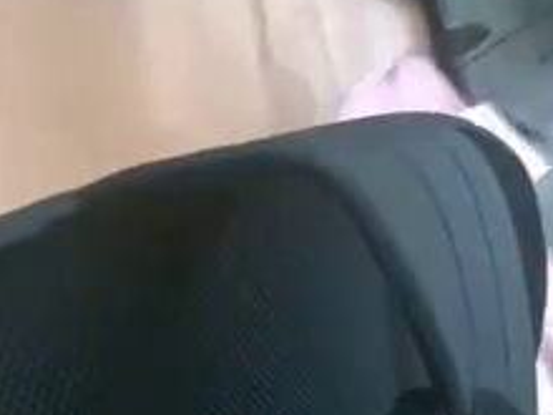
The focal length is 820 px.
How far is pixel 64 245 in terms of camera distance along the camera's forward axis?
12.8 centimetres

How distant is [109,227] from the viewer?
130 mm

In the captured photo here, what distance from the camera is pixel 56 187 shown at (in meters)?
0.419

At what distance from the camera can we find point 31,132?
0.423 meters

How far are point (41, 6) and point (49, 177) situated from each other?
0.100 meters

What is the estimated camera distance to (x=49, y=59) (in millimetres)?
449

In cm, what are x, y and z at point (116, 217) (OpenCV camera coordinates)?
(-2.4, 0.2, 13.1)

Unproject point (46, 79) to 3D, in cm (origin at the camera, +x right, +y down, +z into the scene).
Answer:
(-11.4, -6.4, 44.2)

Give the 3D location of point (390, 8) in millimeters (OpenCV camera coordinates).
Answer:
(103, -175, 736)

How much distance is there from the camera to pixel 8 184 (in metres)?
0.401

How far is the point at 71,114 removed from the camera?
0.444m

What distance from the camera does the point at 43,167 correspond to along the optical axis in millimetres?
419

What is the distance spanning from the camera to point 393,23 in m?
0.730
